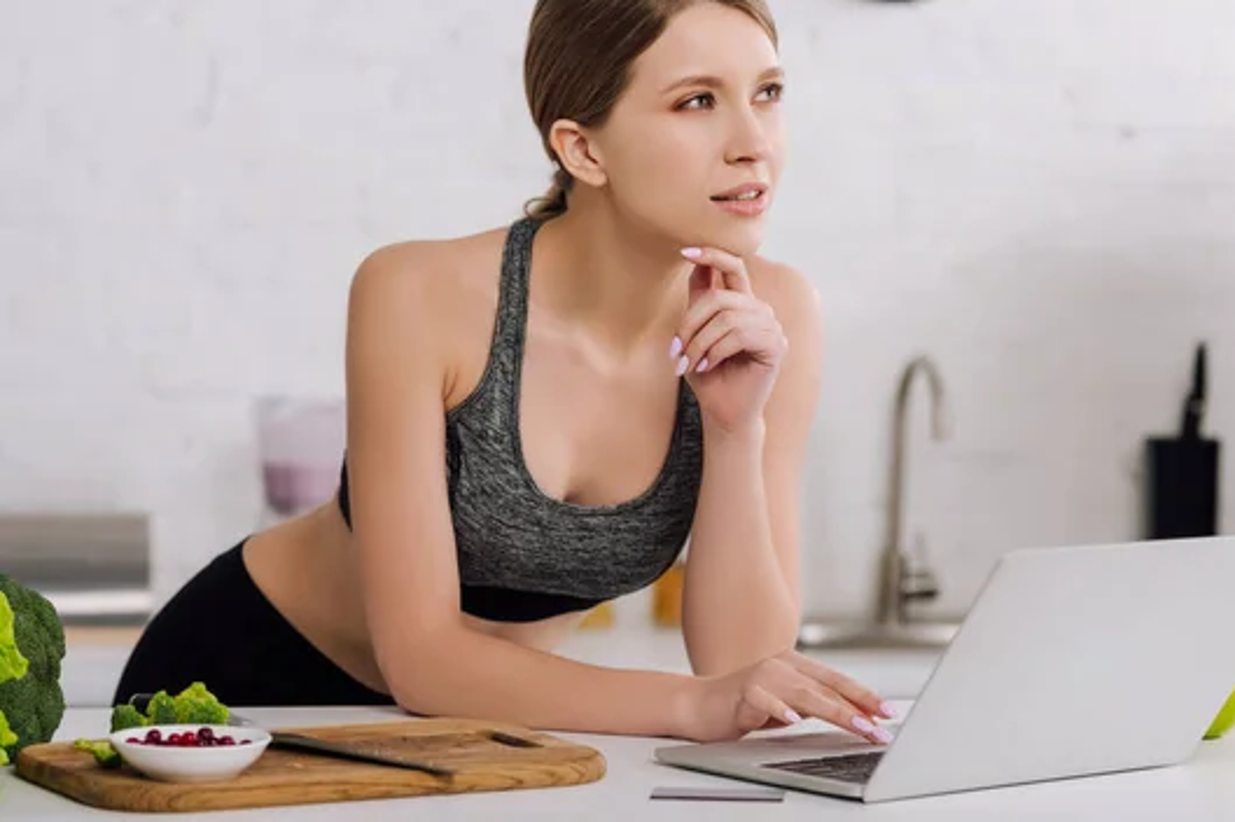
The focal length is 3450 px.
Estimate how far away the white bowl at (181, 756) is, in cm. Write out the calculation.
Edges: (110, 742), (269, 742)
Real span across the view ≈ 10.4 cm
Span in the image = 269 - 110 = 159 px
Distance from the camera = focal length * real span / span in the image = 3450 * 10.4 / 159 = 225.7 cm
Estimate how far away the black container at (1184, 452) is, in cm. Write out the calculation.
Edges: (1199, 341), (1199, 536)
Real span across the view ≈ 27.3 cm
Span in the image = 536 - 341 = 195 px
Distance from the camera = focal length * real span / span in the image = 3450 * 27.3 / 195 = 483.0 cm
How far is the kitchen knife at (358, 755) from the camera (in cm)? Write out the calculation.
Edges: (130, 701), (536, 745)
Real span across the view ≈ 27.9 cm
Span in the image = sqrt((536 - 130)^2 + (745 - 701)^2) = 408 px
Distance from the camera = focal length * real span / span in the image = 3450 * 27.9 / 408 = 235.9 cm
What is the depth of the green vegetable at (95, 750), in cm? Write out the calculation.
Edges: (82, 738), (118, 766)
Real span across the view ≈ 3.1 cm
Span in the image = sqrt((118 - 82)^2 + (766 - 738)^2) = 46 px
Distance from the camera = focal length * real span / span in the image = 3450 * 3.1 / 46 = 232.5 cm
